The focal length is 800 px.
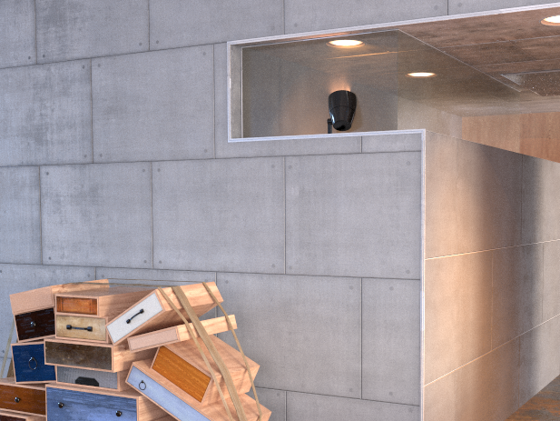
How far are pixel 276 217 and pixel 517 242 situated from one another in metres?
2.19

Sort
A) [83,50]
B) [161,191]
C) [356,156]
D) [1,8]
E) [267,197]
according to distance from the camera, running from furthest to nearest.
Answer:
1. [1,8]
2. [83,50]
3. [161,191]
4. [267,197]
5. [356,156]

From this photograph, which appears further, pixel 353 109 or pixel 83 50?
pixel 83 50

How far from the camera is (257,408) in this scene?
14.7 ft

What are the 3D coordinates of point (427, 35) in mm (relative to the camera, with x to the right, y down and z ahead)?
(852, -1007, 4657)

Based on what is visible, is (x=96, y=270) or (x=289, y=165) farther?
(x=96, y=270)

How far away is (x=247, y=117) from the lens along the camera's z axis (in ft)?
16.5

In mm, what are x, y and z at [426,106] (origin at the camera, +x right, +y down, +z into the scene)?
(887, -628, 4881)

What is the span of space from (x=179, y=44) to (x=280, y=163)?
3.46ft

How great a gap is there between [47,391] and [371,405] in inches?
74.4

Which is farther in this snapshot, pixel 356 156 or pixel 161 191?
pixel 161 191

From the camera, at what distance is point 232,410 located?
14.2 feet

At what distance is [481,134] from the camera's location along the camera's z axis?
583 cm

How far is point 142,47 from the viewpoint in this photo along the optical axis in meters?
5.33

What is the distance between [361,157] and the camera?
4.51 meters

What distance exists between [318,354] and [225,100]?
1633mm

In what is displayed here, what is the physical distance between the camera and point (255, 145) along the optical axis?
487 centimetres

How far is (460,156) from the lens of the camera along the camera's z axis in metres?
4.84

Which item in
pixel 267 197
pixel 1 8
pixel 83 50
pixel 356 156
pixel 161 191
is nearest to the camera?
pixel 356 156

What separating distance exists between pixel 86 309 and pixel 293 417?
1353mm

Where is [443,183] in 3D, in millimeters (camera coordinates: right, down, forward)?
(938, -158, 4582)

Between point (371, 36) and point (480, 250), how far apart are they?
159 centimetres

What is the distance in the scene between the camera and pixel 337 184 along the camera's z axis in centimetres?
458
